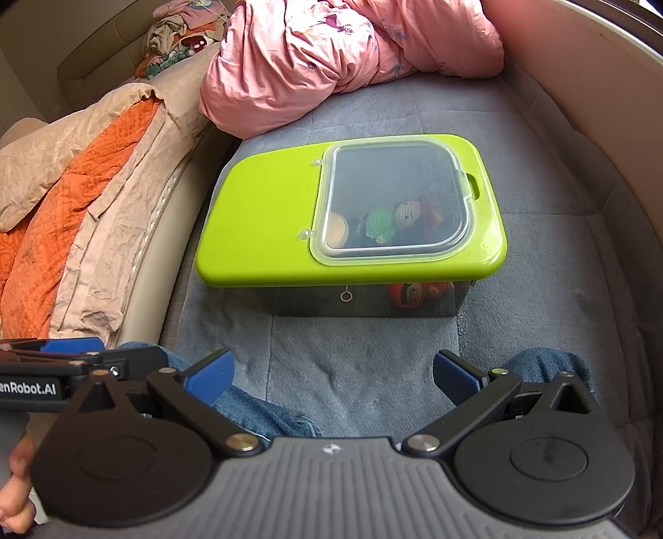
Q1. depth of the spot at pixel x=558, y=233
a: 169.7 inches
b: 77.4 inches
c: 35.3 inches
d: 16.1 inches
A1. d

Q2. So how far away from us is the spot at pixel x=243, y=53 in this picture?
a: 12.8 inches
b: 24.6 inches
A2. b

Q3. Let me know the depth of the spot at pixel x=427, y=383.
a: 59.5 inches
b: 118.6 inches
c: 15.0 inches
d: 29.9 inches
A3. c

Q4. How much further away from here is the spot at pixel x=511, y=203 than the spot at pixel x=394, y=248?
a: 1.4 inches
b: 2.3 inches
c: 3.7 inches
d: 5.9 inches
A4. d

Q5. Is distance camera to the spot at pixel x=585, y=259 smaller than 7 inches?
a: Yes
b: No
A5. b

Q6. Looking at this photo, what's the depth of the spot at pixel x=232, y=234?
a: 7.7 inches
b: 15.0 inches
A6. b

